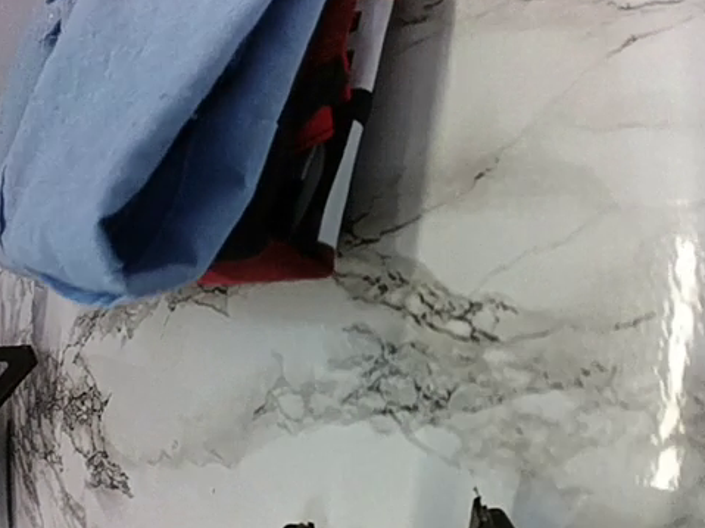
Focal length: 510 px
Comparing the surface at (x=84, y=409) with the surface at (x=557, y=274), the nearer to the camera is the surface at (x=557, y=274).
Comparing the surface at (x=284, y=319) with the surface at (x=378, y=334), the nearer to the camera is the surface at (x=378, y=334).
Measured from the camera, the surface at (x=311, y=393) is 6.0 inches away.
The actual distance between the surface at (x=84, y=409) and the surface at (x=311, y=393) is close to 8.0 inches.
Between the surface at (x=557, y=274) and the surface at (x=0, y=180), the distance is 7.7 inches.
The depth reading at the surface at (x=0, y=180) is 6.5 inches.
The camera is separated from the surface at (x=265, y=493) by 6.2 inches.
